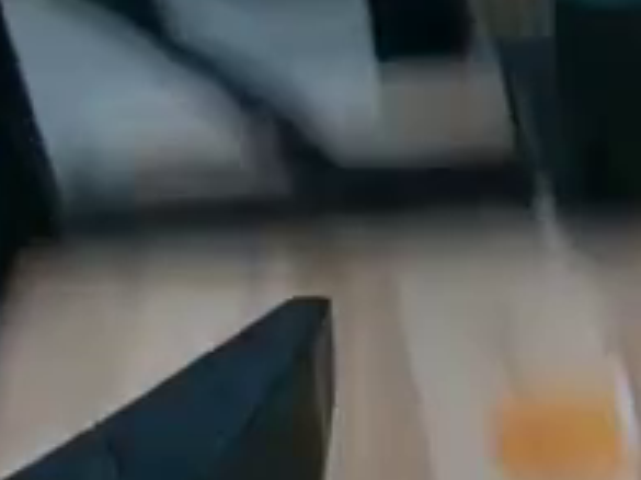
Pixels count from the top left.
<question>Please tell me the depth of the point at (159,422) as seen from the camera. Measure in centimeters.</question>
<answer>7.8 cm or so.</answer>
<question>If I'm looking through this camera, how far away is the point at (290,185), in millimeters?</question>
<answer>The camera is 680 mm from the point at (290,185).</answer>
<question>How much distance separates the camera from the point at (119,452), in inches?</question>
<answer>2.9 in from the camera.</answer>
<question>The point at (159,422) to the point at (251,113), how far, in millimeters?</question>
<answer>Estimated: 601 mm.</answer>
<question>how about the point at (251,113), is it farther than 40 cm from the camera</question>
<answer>yes</answer>
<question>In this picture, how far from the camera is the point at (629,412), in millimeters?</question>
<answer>It's roughly 504 mm from the lens.</answer>
